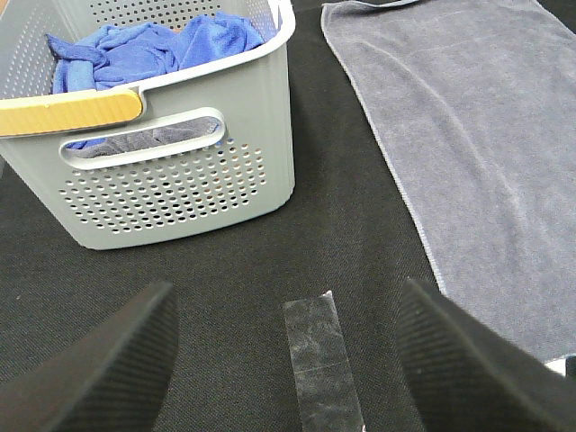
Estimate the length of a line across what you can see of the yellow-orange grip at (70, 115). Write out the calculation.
True span ≈ 2.5 cm
Endpoints: (68, 93), (72, 129)
Span in pixels = √((72 − 68)² + (129 − 93)²) = 36 px
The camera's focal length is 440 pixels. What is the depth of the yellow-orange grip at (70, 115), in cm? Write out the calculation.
Distance = focal length × true span / span in pixels = 440 × 2.5 / 36 = 30.6 cm
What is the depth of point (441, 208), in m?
0.440
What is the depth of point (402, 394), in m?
0.333
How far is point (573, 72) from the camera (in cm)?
55.9
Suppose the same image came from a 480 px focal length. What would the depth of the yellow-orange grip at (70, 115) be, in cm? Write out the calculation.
Distance = focal length × true span / span in pixels = 480 × 2.5 / 36 = 33.3 cm
